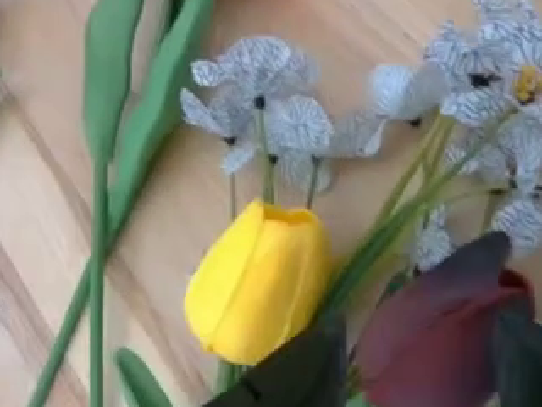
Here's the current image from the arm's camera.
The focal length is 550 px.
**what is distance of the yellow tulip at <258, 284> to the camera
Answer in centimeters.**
14.3 centimeters.

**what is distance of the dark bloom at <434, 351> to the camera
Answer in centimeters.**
11.1 centimeters.

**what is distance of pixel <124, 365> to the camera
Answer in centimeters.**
21.4 centimeters.

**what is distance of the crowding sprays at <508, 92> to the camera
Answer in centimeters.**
14.7 centimeters.

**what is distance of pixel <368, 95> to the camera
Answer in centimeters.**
17.7 centimeters.

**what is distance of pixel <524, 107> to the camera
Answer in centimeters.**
14.5 centimeters.

